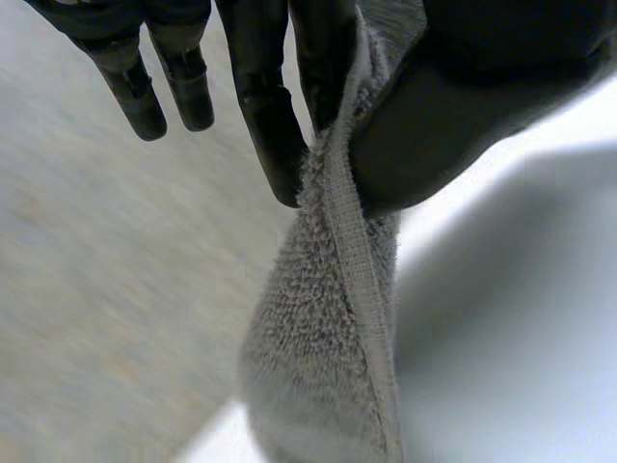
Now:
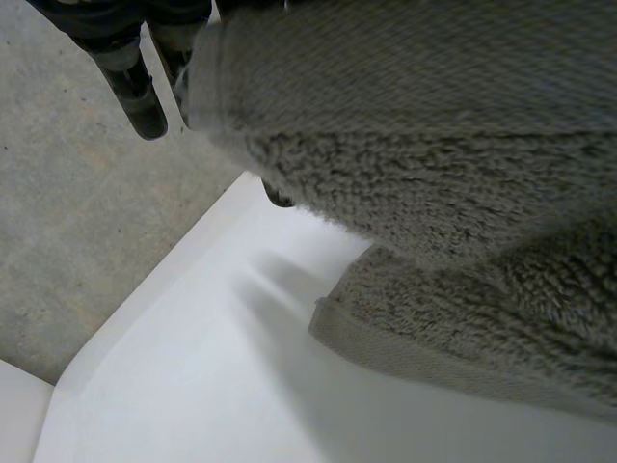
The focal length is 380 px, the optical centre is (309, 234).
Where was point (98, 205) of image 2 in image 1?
[119, 419]
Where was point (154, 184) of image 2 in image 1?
[173, 396]
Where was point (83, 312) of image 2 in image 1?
out of view
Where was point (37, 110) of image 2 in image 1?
[84, 336]
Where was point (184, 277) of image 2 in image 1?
out of view
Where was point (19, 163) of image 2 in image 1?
[59, 383]
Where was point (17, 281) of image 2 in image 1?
out of view
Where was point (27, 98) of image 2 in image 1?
[78, 327]
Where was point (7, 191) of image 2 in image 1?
[42, 410]
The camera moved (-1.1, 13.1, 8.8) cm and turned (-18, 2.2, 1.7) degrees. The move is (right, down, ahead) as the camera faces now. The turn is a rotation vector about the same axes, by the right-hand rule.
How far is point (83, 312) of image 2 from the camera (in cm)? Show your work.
Match in image 1: out of view, so can't triangulate
Estimated depth ≈ 49.5 cm
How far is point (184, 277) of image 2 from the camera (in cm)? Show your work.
Match in image 1: out of view, so can't triangulate
Estimated depth ≈ 42.4 cm
